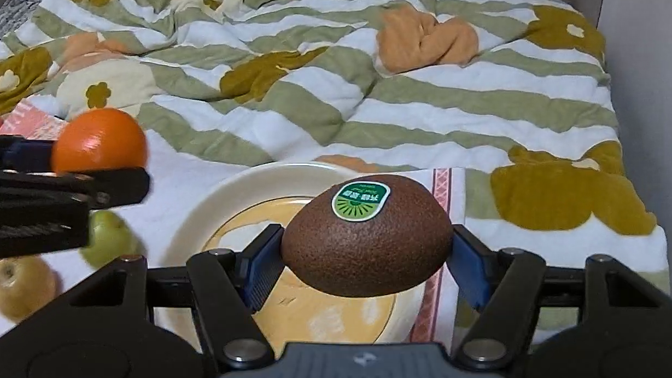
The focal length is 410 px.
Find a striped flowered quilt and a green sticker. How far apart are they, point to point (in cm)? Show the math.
Striped flowered quilt: at (331, 62), depth ≈ 75.6 cm
Green sticker: at (360, 201), depth ≈ 12.5 cm
Difference across the image ≈ 16.8 cm
Depth difference = 75.6 - 12.5 = 63.1 cm
Total distance = √(difference across the image² + depth difference²) = √(16.8² + 63.1²) = 65.3 cm
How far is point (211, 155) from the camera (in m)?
0.611
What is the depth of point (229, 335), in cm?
6.1
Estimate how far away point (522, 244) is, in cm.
43.2
